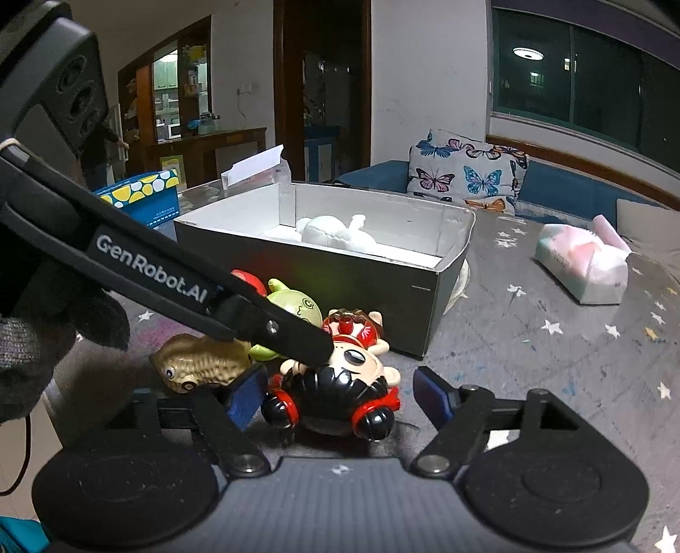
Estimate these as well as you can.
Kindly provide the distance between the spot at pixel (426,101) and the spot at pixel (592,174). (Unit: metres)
around 1.268 metres

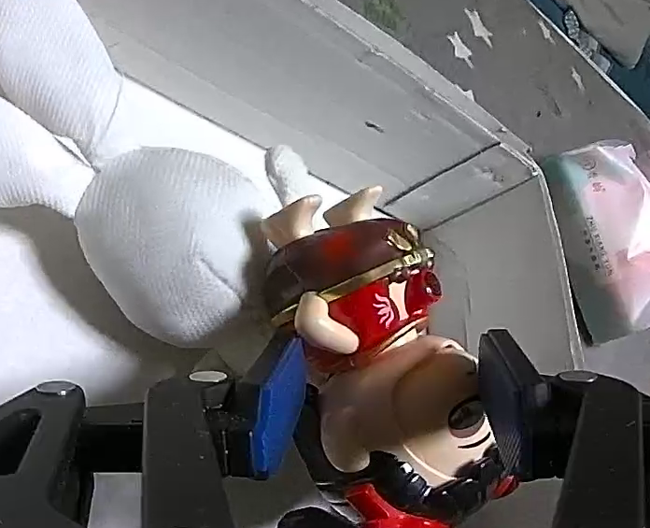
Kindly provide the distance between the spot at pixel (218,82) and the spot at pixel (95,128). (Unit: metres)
around 0.069 metres

